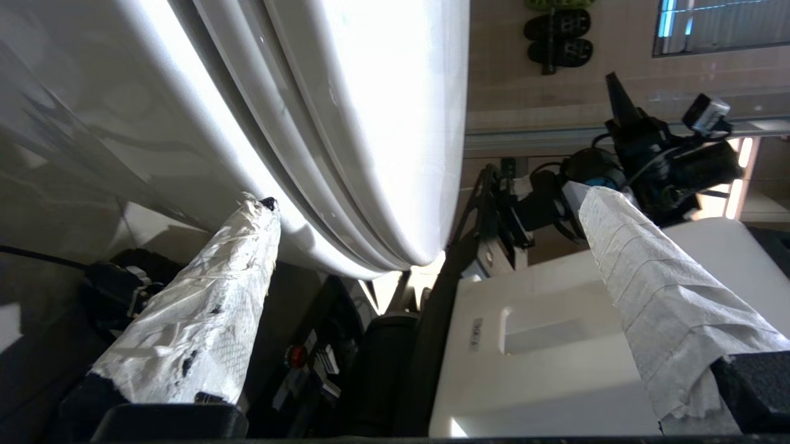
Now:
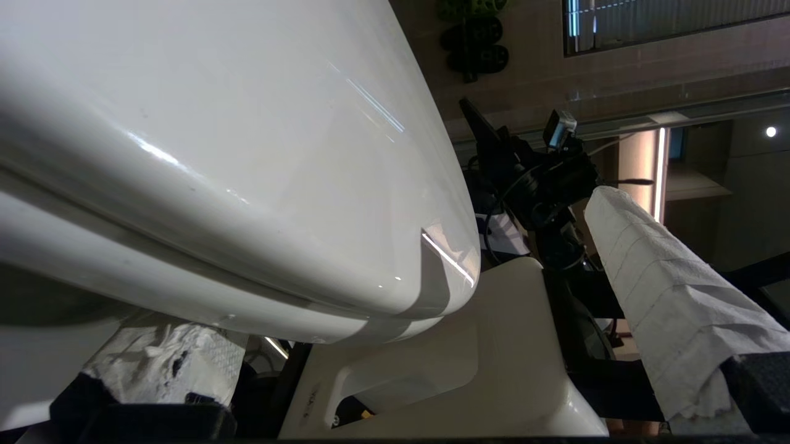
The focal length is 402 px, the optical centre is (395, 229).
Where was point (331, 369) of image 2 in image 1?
[492, 307]
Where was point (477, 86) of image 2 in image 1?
[555, 79]
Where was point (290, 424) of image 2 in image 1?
[455, 351]
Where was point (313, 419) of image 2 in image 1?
[485, 347]
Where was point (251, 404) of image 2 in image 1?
[387, 338]
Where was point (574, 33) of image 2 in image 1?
[665, 34]
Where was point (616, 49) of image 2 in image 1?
[708, 54]
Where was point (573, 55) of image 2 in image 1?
[661, 57]
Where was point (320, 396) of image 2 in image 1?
[486, 329]
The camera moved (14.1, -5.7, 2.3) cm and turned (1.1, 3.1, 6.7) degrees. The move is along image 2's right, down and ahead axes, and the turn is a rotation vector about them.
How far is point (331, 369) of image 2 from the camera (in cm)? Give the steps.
Match in image 1: (492, 307)
Lens distortion: small
With the camera's turn undone = (492, 307) rotated by (-1.1, -3.1, -6.7) degrees = (478, 304)
Parallax in x = 478 - 331 = 147 px
Pixels from centre = 478 - 395 = 83 px
Depth = (focal length * move right - pixels from centre * move ahead) / parallax = (402 * 14.1 - 83 * 2.3) / 147 = (5668.2 - 190.9) / 147 = 5477.3 / 147 = 37.3 cm
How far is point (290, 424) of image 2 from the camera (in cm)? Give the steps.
Match in image 1: (455, 351)
Lens distortion: small
With the camera's turn undone = (455, 351) rotated by (-1.1, -3.1, -6.7) degrees = (447, 352)
Parallax in x = 447 - 290 = 157 px
Pixels from centre = 447 - 395 = 52 px
Depth = (focal length * move right - pixels from centre * move ahead) / parallax = (402 * 14.1 - 52 * 2.3) / 157 = (5668.2 - 119.6) / 157 = 5548.6 / 157 = 35.3 cm
